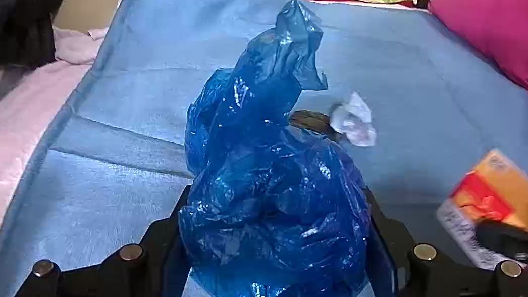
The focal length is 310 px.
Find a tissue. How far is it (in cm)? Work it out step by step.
Location: (353, 120)
Edge pixels: (339, 103), (374, 145)
Apparent span = √((374 − 339)² + (145 − 103)²) = 55 px
True span ≈ 5.6 cm
Depth = focal length × true span ÷ apparent span = 310 × 5.6 ÷ 55 = 31.6 cm
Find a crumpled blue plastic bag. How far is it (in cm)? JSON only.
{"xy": [275, 211], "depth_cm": 7.8}
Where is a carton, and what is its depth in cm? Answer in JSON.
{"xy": [507, 201], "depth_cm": 14.6}
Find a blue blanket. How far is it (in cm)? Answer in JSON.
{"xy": [154, 150], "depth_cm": 29.0}
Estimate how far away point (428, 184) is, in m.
0.27
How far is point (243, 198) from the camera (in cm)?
7.8
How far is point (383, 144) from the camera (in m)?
0.31
